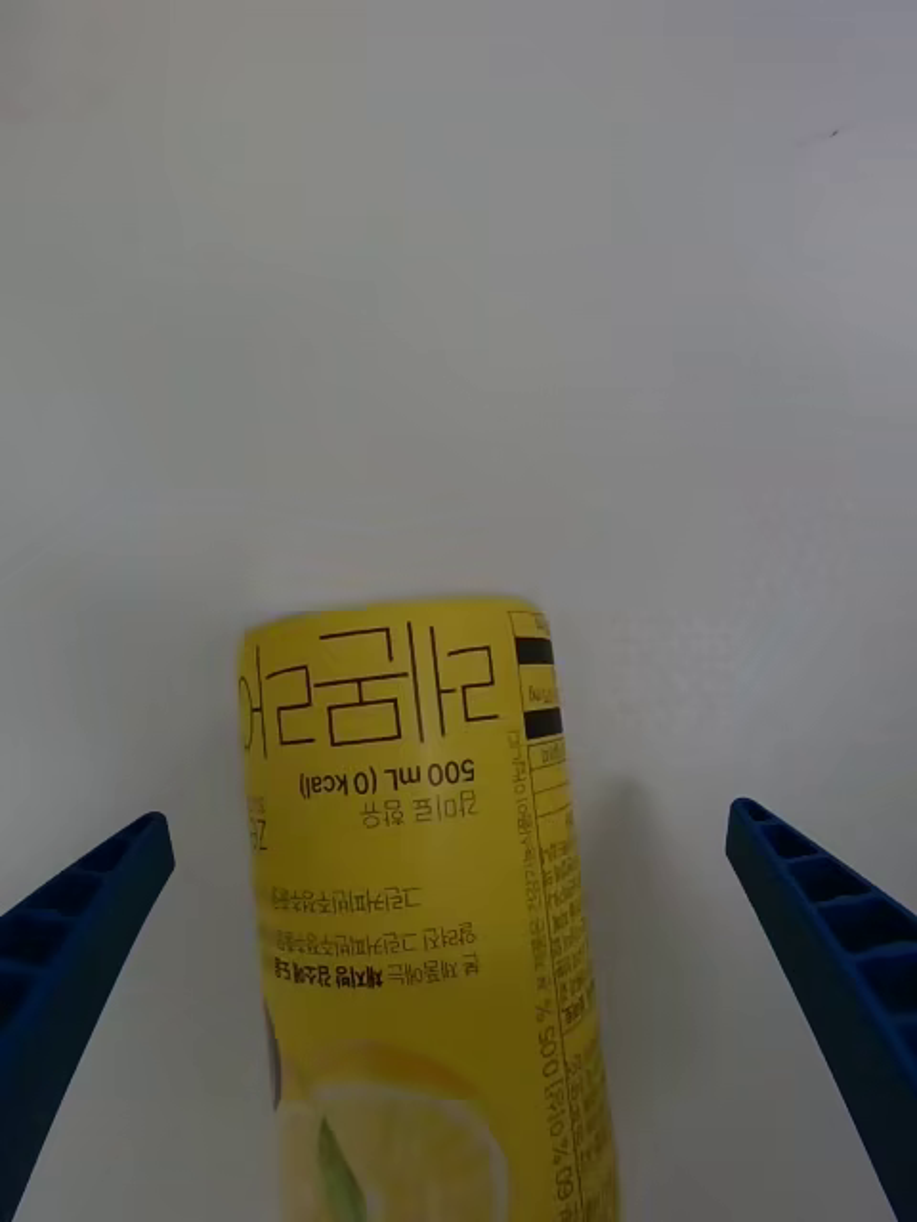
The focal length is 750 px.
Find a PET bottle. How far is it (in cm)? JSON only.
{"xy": [411, 917], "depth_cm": 12.0}
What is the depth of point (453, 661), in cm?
12.7
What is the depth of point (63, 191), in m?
0.209
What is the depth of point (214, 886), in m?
0.183
